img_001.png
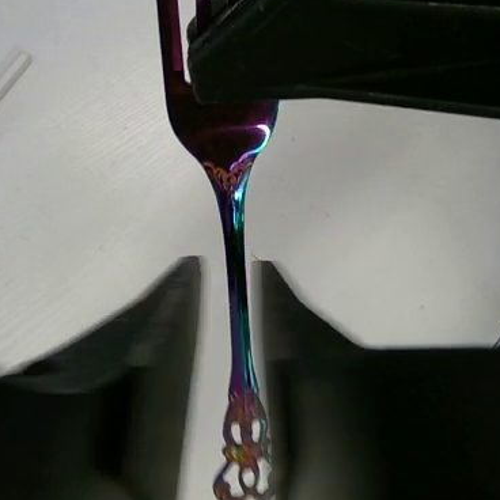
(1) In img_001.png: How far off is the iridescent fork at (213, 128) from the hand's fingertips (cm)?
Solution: 4.4 cm
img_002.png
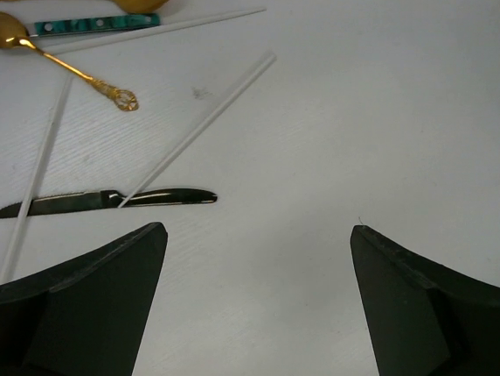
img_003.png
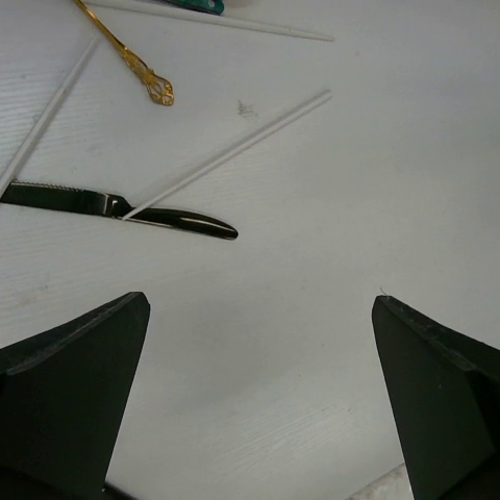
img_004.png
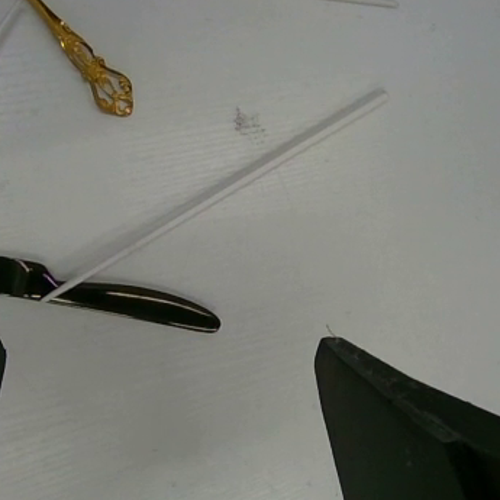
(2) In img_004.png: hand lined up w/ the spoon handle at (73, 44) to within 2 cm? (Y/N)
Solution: N
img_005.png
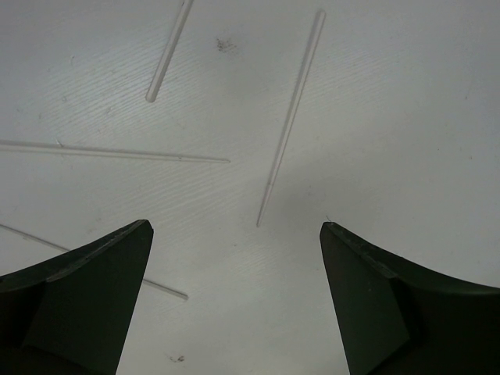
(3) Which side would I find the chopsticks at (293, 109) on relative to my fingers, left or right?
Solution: Right
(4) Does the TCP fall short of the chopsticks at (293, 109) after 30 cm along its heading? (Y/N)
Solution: N
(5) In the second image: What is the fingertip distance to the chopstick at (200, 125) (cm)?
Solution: 23.9 cm
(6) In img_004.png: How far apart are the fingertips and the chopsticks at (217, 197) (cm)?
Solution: 17.0 cm
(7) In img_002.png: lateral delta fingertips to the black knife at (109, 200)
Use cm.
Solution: Left: 16.0 cm
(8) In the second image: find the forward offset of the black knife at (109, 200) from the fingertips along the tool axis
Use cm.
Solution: 13.1 cm
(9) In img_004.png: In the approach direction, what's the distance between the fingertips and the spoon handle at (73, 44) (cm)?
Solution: 17.5 cm
